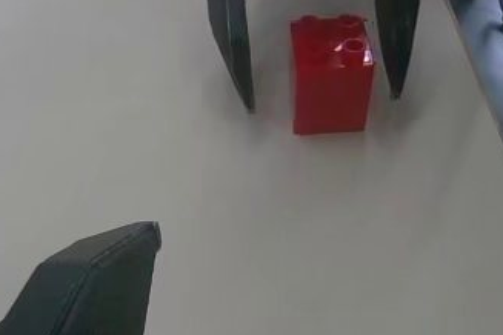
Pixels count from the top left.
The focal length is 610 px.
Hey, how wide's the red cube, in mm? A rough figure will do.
31 mm

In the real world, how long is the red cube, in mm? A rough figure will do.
47 mm

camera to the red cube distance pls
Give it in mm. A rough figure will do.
237 mm

